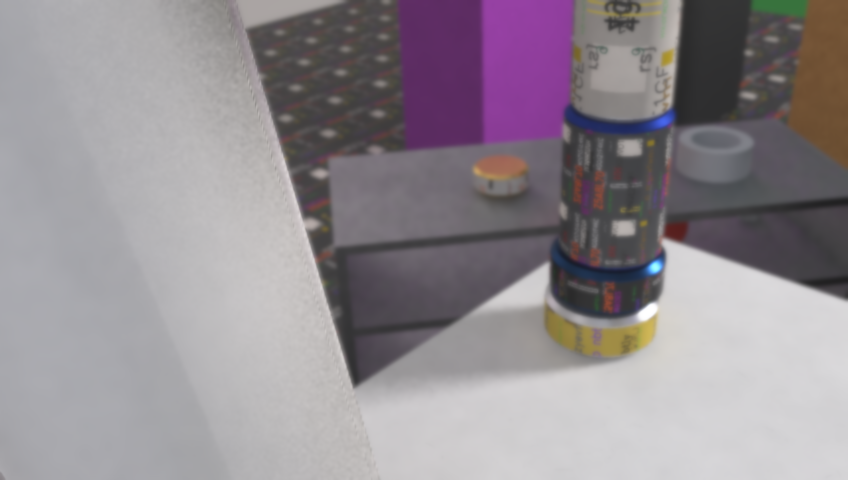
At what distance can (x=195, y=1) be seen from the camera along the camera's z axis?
13.9 cm

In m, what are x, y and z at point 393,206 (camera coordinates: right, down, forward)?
(-0.046, -0.050, 1.300)

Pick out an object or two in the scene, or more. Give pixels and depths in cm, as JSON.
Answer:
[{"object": "can", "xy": [614, 189], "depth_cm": 57.4}]

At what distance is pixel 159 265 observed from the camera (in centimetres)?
14.2

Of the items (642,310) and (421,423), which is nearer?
(421,423)

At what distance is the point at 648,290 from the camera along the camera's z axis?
616mm

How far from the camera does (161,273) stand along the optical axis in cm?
14.3

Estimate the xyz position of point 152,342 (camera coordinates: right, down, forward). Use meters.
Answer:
(-0.046, 0.017, 0.147)

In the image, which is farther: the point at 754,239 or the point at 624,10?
the point at 754,239

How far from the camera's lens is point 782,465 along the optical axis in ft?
1.751

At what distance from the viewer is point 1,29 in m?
0.117

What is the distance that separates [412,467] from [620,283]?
19.3 centimetres

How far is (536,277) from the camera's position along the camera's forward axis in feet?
2.425

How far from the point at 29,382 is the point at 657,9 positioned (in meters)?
0.458

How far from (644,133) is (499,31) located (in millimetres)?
2262

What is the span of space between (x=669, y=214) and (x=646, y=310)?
64.8cm

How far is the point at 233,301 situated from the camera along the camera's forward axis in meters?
0.155
